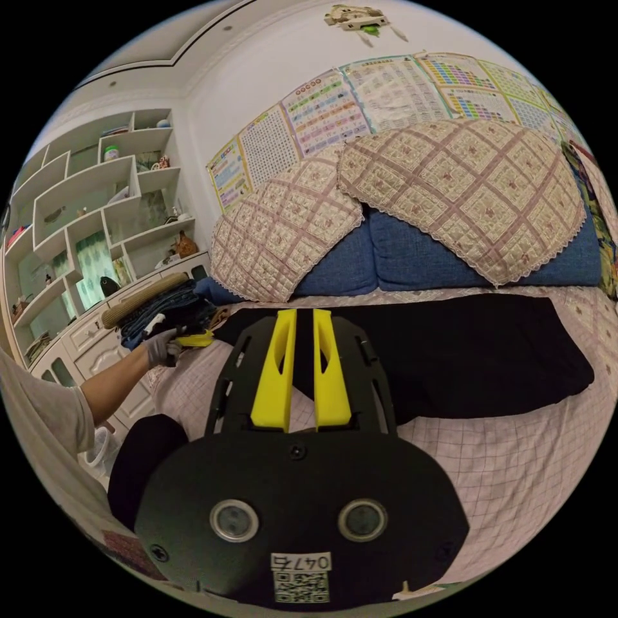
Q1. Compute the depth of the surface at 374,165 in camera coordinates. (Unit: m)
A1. 0.602

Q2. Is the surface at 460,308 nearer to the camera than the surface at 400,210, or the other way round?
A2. surface at 460,308

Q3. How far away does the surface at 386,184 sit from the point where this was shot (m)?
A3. 0.596

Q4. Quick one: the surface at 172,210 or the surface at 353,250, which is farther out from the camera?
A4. surface at 172,210

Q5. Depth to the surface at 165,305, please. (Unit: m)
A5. 0.784

